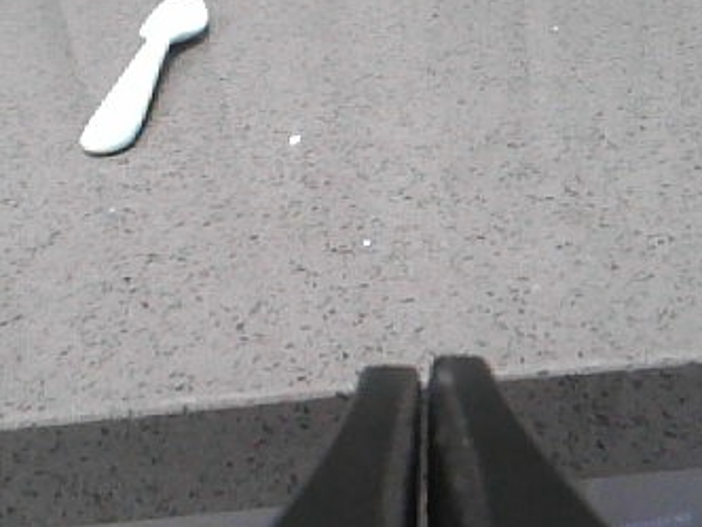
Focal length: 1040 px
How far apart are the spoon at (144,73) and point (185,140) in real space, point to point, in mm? Approximately 61mm.
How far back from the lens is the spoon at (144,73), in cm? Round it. Approximately 47cm.
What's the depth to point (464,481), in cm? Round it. Approximately 9cm.
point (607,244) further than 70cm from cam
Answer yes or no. No.
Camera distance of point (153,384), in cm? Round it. Approximately 29cm.
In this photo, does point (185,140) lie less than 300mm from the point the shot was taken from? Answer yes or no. No.
